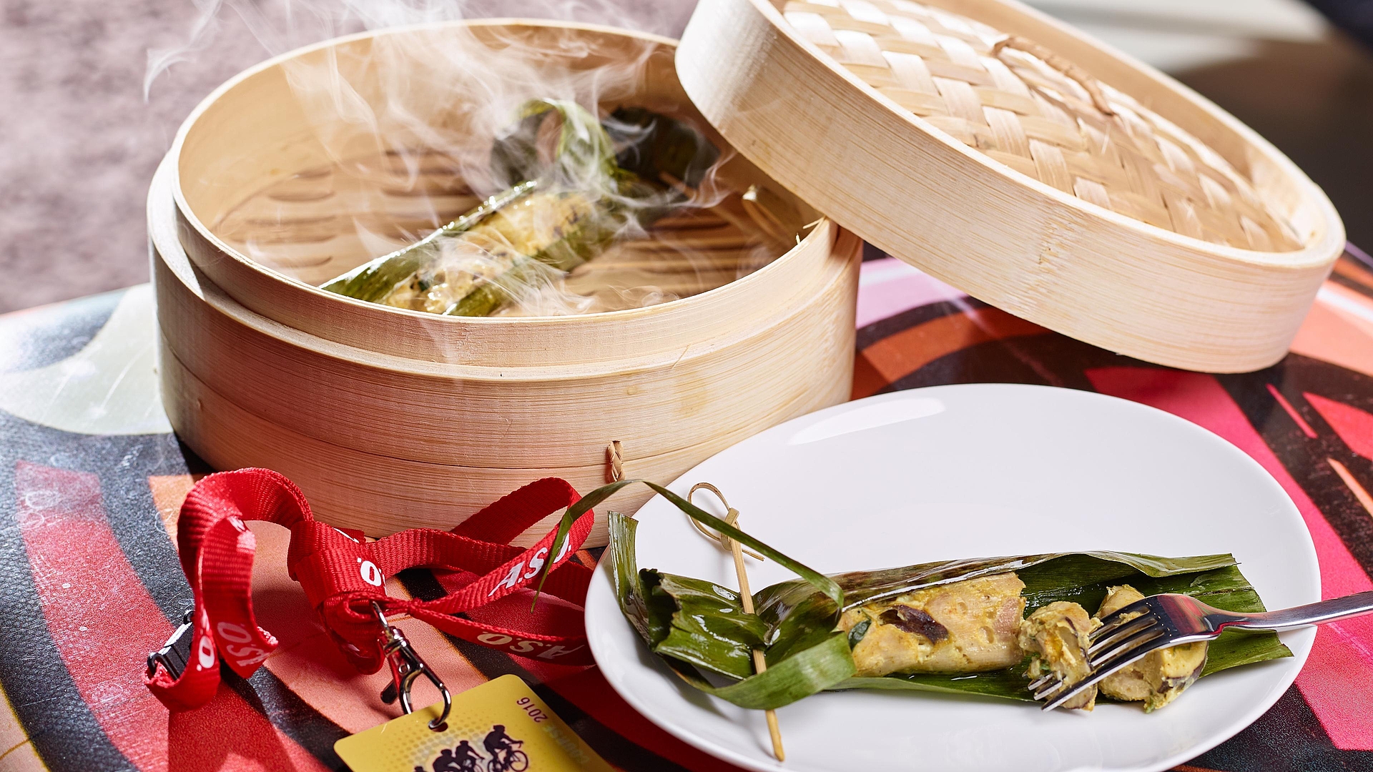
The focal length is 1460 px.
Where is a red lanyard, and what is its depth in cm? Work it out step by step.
Pixel: (360, 576)
Edges: (191, 588), (586, 567)
Span in the image = sqrt((586 - 191)^2 + (588 - 567)^2) = 396 px
True span ≈ 13.8 cm
Distance = focal length * true span / span in the image = 1460 * 13.8 / 396 = 50.9 cm
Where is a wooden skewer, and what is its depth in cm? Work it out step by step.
Pixel: (741, 597)
Edges: (711, 485), (783, 760)
Span in the image = sqrt((783 - 711)^2 + (760 - 485)^2) = 284 px
True span ≈ 10.0 cm
Distance = focal length * true span / span in the image = 1460 * 10.0 / 284 = 51.4 cm
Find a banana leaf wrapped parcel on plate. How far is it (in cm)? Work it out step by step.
Pixel: (927, 621)
Edges: (625, 615), (1289, 654)
Span in the image = sqrt((1289 - 625)^2 + (654 - 615)^2) = 665 px
True span ≈ 22.5 cm
Distance = focal length * true span / span in the image = 1460 * 22.5 / 665 = 49.4 cm
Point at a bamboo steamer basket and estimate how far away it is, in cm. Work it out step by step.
Pixel: (462, 372)
Edges: (159, 290), (852, 367)
Span in the image = sqrt((852 - 159)^2 + (367 - 290)^2) = 697 px
True span ≈ 26.5 cm
Distance = focal length * true span / span in the image = 1460 * 26.5 / 697 = 55.5 cm
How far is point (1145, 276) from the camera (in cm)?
59.6
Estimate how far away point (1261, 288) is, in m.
0.628
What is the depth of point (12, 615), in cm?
53.5
